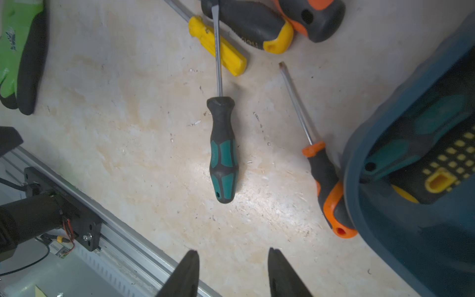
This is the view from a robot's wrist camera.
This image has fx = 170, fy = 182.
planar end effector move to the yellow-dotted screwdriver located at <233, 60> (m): 0.00 to the left, then 0.09 up
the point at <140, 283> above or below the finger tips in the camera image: below
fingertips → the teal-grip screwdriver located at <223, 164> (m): 0.08
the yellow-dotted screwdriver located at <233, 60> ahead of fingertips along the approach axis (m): 0.11
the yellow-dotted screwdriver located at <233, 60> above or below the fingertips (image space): above
